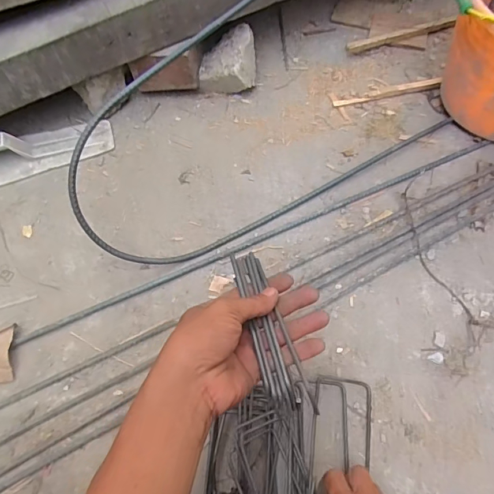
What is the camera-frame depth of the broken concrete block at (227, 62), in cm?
82.3
